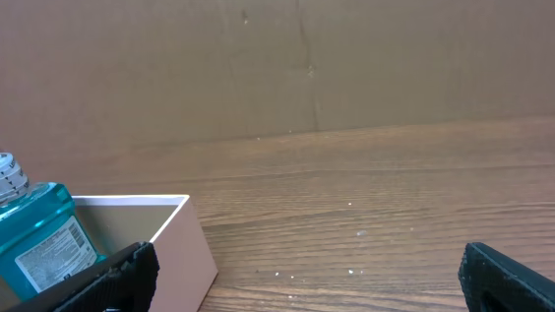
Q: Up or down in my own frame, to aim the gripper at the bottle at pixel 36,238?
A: Down
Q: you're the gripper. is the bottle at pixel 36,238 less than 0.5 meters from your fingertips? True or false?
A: True
